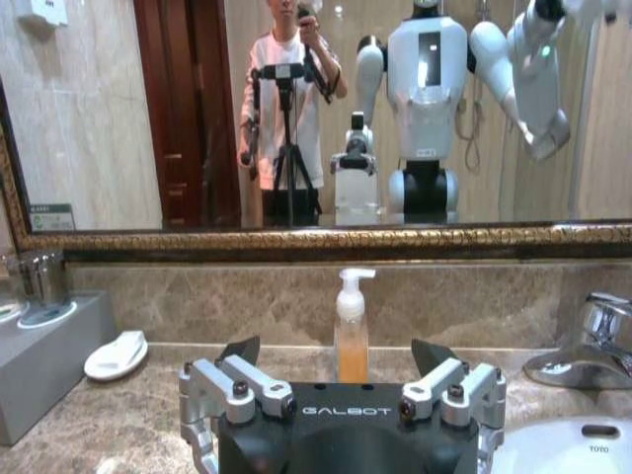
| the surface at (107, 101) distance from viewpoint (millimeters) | 1012 |
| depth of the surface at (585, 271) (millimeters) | 539 |
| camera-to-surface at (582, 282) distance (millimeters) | 544 |
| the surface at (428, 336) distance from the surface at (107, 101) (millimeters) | 1075 |
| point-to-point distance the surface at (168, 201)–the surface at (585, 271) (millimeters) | 1964 |
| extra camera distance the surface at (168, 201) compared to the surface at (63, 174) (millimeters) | 1055 |
